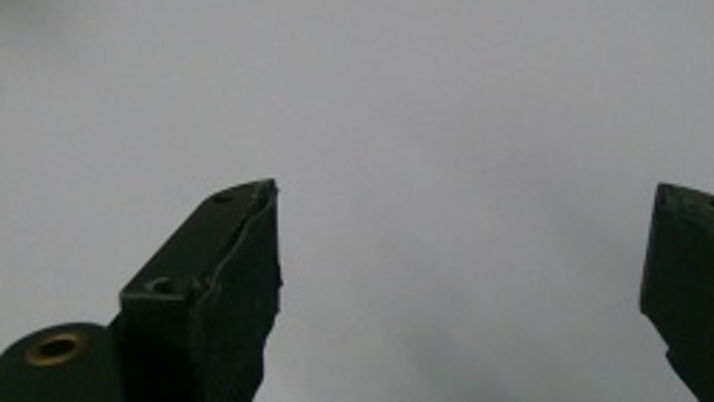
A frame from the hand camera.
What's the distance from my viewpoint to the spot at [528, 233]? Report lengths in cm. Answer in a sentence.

The z-distance from the camera to the spot at [528, 233] is 18.3 cm.

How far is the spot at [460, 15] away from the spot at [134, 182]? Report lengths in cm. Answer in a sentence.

In the real scene, the spot at [460, 15] and the spot at [134, 182] are separated by 14.0 cm, point to point.

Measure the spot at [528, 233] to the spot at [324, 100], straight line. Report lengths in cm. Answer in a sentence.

Measured in 3D, the distance from the spot at [528, 233] to the spot at [324, 100] is 9.4 cm.

